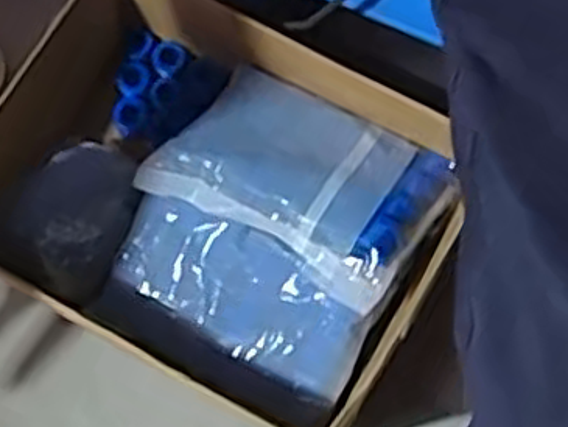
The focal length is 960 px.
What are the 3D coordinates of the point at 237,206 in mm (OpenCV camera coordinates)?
(-30, -5, 628)

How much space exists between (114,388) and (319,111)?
0.251m

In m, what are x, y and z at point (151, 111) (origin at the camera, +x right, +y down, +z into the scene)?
(-0.100, -0.077, 0.729)

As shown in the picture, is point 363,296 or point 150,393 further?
point 150,393

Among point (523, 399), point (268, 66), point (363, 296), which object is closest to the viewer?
point (523, 399)

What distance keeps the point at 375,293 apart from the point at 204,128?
0.527 feet

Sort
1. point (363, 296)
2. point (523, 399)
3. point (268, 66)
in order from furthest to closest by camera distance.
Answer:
point (268, 66) > point (363, 296) > point (523, 399)

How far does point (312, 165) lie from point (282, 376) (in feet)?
0.452

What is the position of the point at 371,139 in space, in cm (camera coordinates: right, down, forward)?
(5.9, -5.0, 64.7)

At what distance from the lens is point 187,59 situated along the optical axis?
727mm

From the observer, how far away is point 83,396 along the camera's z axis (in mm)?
706

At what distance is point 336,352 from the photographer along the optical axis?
0.622m

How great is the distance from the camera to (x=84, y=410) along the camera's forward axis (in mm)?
705

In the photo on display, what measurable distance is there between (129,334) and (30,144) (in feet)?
0.482

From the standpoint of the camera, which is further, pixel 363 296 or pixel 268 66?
pixel 268 66

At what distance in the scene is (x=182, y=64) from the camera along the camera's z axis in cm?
72.8

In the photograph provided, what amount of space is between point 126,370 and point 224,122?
7.90 inches

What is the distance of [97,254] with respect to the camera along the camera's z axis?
2.146ft

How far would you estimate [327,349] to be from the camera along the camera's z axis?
0.620m

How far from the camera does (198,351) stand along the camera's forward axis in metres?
0.636

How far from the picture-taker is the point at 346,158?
0.640m

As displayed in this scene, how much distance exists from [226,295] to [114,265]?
8.0 centimetres

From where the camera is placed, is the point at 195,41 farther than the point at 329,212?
Yes
